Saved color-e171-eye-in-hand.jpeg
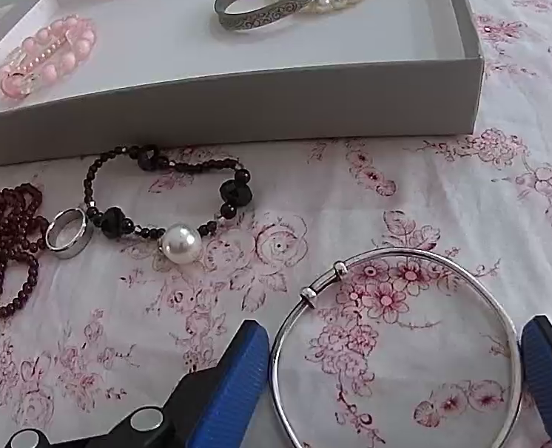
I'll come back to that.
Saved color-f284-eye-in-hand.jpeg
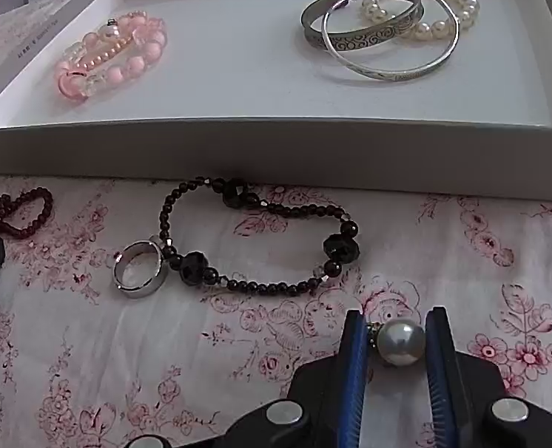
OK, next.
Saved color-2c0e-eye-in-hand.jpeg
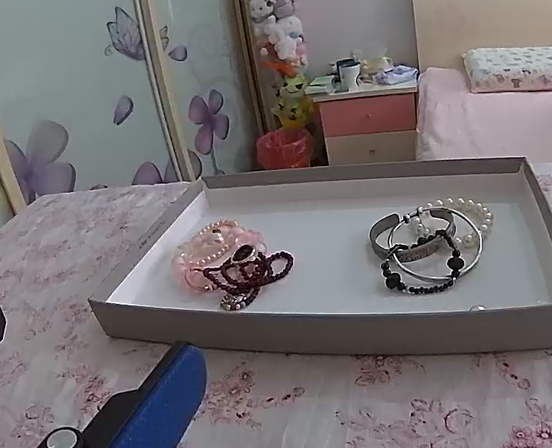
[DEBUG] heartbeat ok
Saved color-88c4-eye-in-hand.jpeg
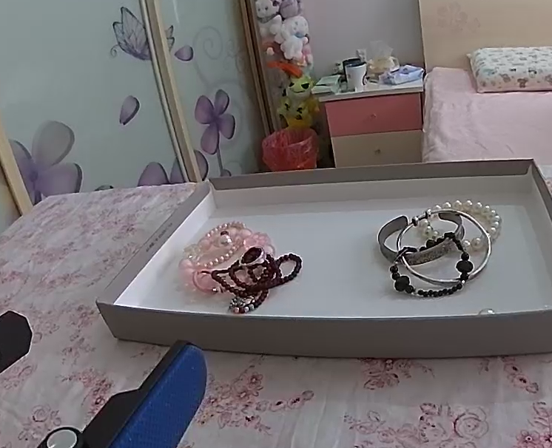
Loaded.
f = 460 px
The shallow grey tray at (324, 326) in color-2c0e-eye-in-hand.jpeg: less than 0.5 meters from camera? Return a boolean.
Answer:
True
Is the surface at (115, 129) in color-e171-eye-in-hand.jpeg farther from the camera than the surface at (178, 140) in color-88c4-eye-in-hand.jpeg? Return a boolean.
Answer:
False
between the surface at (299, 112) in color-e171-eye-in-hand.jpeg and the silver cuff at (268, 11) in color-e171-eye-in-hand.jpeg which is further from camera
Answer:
silver cuff at (268, 11) in color-e171-eye-in-hand.jpeg
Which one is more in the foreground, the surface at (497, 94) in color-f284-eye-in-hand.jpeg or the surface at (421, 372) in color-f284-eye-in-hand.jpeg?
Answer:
surface at (421, 372) in color-f284-eye-in-hand.jpeg
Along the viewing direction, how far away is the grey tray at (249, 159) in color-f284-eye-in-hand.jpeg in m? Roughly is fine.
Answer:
0.16
